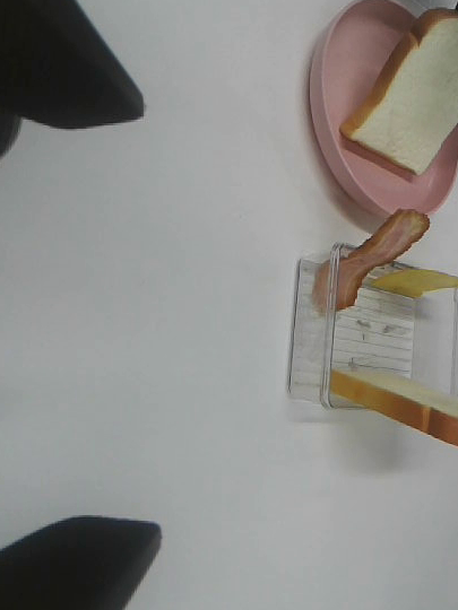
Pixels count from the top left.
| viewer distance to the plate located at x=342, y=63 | 0.515 m |
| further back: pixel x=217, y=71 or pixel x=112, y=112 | Pixel x=217, y=71 |
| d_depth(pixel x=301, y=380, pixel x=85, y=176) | 0.087 m |
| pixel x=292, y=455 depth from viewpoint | 0.468 m |
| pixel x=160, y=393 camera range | 0.395 m |
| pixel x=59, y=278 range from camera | 0.357 m |
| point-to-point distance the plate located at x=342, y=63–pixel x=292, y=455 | 0.351 m |
